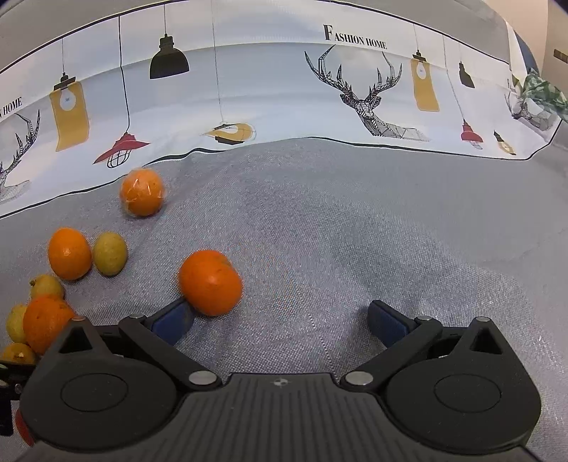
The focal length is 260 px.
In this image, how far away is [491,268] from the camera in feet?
0.536

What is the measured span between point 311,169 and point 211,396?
0.713 ft

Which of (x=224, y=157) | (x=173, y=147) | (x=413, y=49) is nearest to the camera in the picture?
(x=224, y=157)

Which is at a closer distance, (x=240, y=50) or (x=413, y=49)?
(x=240, y=50)

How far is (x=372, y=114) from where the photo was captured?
381 millimetres

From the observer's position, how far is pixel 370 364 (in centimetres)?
6.2

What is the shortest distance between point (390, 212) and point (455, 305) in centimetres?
9.6

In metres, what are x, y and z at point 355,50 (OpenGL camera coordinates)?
(0.119, 0.302, -0.339)

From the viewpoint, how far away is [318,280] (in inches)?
6.19

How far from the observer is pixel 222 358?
0.390 ft

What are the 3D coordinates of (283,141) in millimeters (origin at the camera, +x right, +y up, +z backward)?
(1, 102, -269)

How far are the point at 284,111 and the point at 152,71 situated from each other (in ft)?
0.652

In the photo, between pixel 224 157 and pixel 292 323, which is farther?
pixel 224 157

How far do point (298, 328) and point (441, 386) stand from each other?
0.303 feet

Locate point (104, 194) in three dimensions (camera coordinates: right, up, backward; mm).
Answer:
(-168, 41, -209)

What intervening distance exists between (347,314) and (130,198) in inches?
6.73

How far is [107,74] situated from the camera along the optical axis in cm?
25.9

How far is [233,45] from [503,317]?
425 millimetres

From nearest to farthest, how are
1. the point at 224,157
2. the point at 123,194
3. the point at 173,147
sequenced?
the point at 123,194 < the point at 224,157 < the point at 173,147

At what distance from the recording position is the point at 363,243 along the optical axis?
18.0 centimetres

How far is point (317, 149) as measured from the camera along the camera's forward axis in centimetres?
26.5

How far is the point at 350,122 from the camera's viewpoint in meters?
0.355

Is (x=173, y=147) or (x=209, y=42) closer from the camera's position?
(x=173, y=147)
